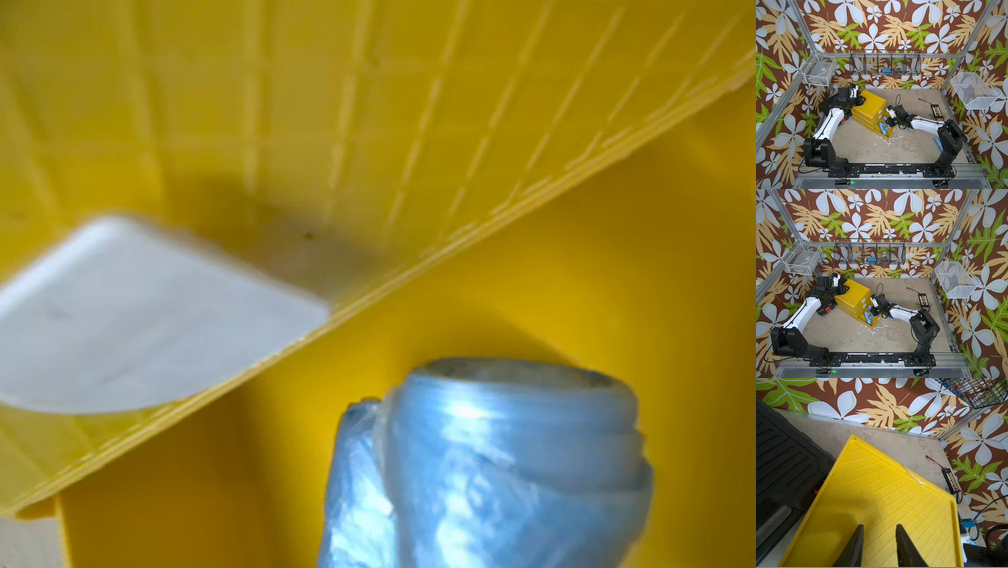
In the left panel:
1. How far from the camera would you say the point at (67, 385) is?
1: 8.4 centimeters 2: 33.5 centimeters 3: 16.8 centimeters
1
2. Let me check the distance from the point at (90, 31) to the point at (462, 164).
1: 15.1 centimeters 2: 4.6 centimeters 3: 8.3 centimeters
2
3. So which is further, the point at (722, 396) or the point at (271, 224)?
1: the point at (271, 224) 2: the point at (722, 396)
2
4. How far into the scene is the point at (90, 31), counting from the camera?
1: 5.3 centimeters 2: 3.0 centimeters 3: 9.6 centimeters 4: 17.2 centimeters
1
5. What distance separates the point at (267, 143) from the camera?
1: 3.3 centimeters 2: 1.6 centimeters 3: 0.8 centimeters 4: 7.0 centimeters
4
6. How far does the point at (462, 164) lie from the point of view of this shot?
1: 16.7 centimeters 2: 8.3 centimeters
2
